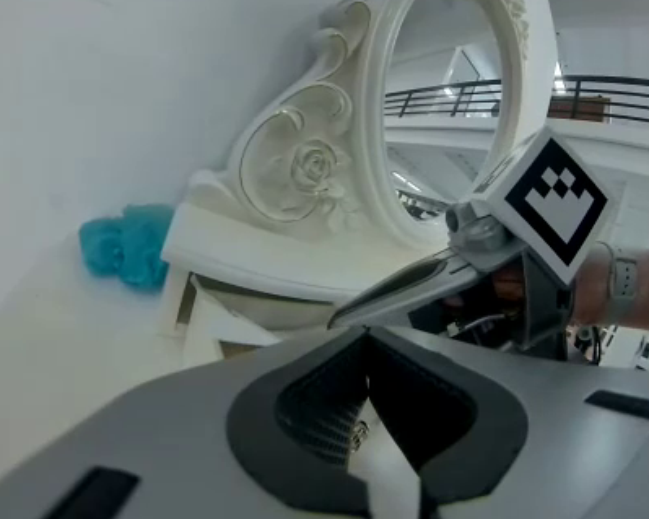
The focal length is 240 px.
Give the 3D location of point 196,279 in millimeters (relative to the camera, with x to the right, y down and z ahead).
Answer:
(-100, 18, 190)

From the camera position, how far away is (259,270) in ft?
0.611

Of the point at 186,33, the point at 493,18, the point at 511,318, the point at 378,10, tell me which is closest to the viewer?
the point at 511,318

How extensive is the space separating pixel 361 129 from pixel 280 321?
252 millimetres

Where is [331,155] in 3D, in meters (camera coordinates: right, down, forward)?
(0.006, -0.130, 0.289)

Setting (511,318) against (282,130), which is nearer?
(511,318)

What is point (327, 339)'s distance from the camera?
0.338ft

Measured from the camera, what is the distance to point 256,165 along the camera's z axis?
0.262 metres

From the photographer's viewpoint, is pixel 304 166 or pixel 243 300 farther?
pixel 304 166

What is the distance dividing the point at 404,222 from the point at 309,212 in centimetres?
17.3

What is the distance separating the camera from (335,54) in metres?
0.237

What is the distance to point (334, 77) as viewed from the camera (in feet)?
0.829

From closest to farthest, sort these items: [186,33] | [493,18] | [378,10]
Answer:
[186,33] < [378,10] < [493,18]

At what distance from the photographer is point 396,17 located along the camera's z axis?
0.738 feet

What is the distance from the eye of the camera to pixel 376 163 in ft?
1.062

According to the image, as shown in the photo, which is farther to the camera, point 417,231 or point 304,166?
point 417,231

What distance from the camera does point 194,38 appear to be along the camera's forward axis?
0.201 metres

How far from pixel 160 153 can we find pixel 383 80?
0.296 metres

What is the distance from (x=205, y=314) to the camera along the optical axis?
18.3cm

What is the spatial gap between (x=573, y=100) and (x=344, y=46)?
11.932 feet

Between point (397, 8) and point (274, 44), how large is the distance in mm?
185

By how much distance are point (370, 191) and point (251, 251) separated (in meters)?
0.203

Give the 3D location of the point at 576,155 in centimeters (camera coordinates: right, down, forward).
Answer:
(13.7, -5.0, 8.4)
